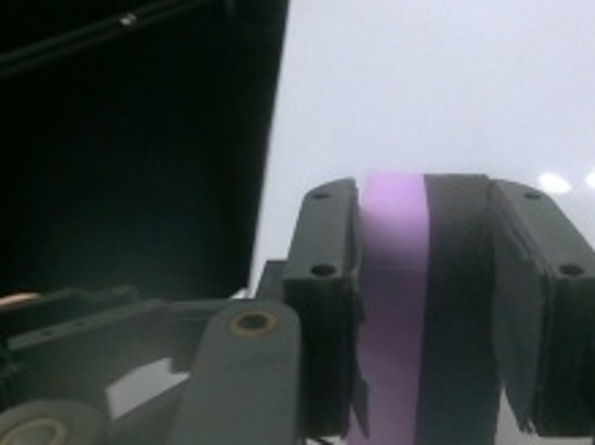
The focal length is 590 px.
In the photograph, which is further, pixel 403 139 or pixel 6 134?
pixel 6 134

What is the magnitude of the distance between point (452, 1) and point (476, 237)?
189 mm

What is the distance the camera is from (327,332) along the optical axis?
7.9cm

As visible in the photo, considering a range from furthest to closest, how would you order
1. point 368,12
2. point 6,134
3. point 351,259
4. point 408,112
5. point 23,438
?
point 6,134 > point 368,12 > point 408,112 > point 351,259 > point 23,438

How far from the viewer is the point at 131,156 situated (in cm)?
91.8

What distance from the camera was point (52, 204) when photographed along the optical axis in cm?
89.5

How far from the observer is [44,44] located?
2.731 feet

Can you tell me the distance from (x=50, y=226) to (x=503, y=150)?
808mm

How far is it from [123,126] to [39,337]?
75.0 centimetres

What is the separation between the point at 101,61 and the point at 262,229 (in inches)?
24.65

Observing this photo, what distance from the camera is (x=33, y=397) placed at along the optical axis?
199 millimetres

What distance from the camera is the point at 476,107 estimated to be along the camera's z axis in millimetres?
232

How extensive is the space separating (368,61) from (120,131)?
678 mm

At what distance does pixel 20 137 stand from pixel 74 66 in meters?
0.12

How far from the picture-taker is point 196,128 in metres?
0.95

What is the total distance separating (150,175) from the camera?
0.93 meters

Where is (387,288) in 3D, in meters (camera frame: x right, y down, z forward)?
(0.015, 0.011, 0.098)

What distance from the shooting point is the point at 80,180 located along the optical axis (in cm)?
90.1

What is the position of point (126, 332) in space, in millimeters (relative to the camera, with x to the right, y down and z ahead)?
(-55, 36, 204)

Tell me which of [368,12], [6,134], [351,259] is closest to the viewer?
[351,259]

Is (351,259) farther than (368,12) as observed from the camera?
No

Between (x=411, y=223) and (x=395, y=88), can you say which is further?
(x=395, y=88)

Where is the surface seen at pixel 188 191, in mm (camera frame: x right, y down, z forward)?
(-167, -50, 955)
